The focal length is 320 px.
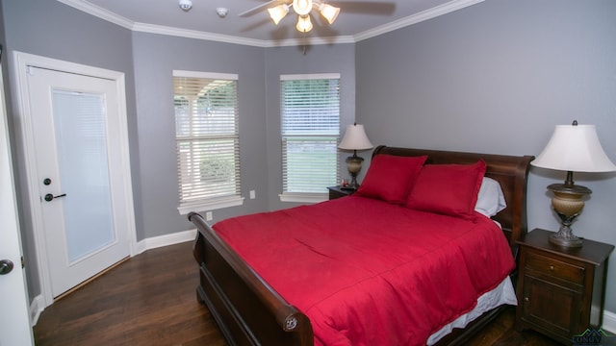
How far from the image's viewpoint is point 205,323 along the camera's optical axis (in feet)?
8.15

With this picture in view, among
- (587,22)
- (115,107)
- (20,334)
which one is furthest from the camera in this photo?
(115,107)

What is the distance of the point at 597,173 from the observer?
2.32 metres

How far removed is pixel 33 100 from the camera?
8.55 feet

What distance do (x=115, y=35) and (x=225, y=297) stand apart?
3022mm

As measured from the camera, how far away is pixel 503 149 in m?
2.86

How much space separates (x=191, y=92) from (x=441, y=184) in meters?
3.11

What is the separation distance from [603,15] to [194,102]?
13.0 ft

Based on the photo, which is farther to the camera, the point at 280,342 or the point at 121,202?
the point at 121,202

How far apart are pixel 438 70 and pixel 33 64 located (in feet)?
12.0

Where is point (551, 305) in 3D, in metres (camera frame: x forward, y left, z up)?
(2.16, -1.65, -0.90)

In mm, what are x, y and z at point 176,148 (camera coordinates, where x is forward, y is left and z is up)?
(3990, 1648, 308)

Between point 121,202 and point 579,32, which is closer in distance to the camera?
point 579,32

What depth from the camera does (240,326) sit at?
1917mm

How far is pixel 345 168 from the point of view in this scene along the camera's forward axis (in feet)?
14.7

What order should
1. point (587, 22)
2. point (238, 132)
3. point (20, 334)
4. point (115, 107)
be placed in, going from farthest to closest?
point (238, 132) → point (115, 107) → point (587, 22) → point (20, 334)

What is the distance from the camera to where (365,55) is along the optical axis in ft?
13.5

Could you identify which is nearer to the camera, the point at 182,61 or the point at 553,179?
the point at 553,179

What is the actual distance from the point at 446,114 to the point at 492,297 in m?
1.80

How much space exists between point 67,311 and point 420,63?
4.07 m

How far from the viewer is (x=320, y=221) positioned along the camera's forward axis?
8.51 feet

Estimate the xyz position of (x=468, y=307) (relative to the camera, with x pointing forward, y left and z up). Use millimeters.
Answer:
(2051, -1033, -866)

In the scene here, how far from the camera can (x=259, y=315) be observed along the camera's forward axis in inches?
66.9
